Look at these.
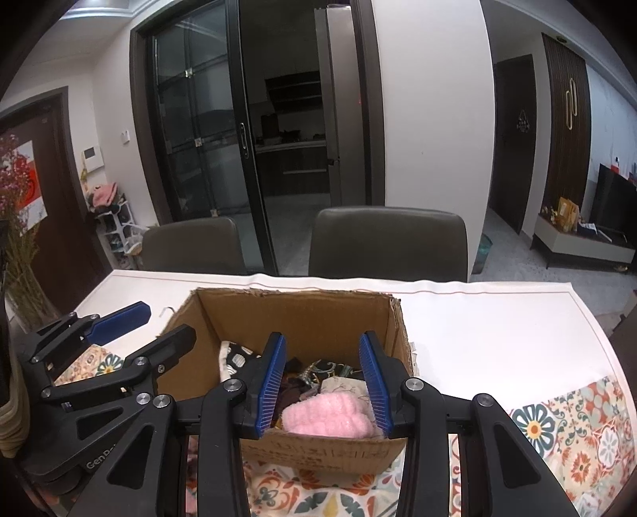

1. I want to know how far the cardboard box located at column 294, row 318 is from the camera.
about 26.7 centimetres
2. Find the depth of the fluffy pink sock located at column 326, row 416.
about 18.8 centimetres
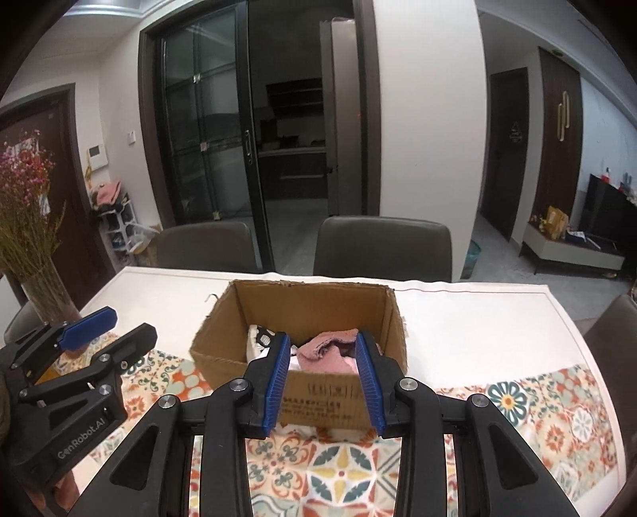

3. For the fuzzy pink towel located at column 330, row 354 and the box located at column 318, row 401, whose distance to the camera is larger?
the fuzzy pink towel
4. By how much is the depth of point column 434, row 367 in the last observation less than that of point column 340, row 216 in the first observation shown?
17.6 centimetres
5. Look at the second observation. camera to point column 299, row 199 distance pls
about 335.9 centimetres
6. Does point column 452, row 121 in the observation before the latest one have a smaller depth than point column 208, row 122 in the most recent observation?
yes
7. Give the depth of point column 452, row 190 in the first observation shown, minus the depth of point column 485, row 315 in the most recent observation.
64.4 centimetres
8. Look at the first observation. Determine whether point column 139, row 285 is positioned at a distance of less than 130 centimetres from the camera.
yes
